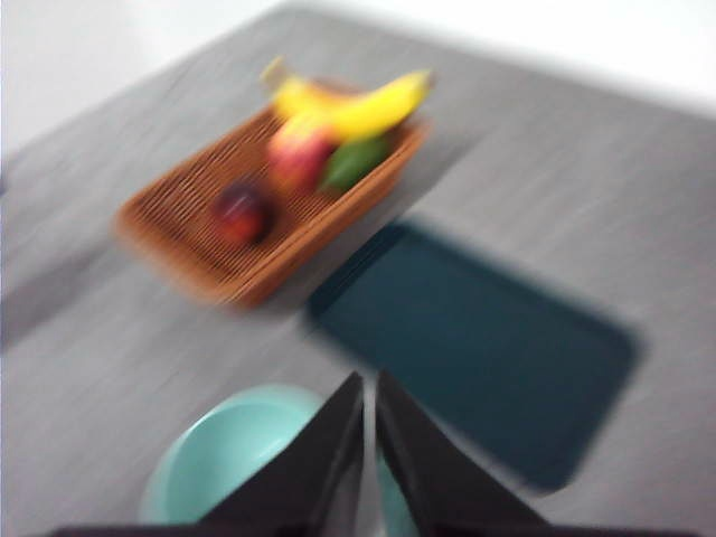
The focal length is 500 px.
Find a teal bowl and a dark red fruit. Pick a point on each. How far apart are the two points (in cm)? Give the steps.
Teal bowl: pixel (250, 427), depth ~ 37.7 cm
Dark red fruit: pixel (242, 209), depth ~ 49.2 cm
Difference in the image plane ~ 17.9 cm
Depth difference = 49.2 - 37.7 = 11.5 cm
Distance = sqrt(difference in the image plane**2 + depth difference**2) = sqrt(17.9**2 + 11.5**2) = 21.3 cm
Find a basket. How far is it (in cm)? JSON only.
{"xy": [165, 223], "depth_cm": 54.2}
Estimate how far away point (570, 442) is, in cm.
36.9
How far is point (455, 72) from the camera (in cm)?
73.5
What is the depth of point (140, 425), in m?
0.417
